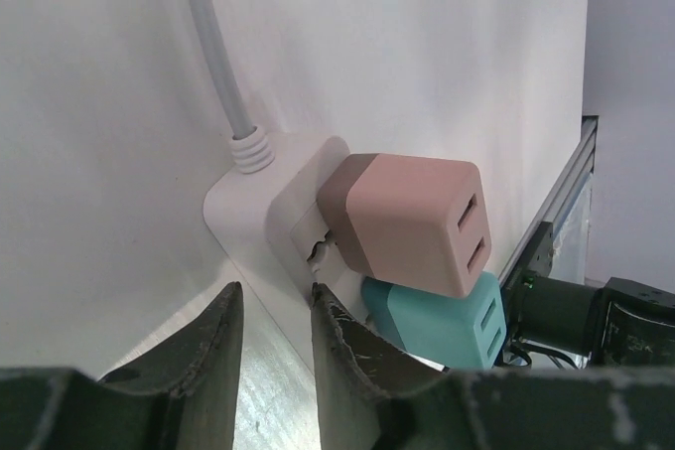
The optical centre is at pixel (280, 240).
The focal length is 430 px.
vector from the fingertips to the white power strip, camera axes (x right, y down, z forward), in centimeters?
Answer:
(-0.4, -2.4, -1.9)
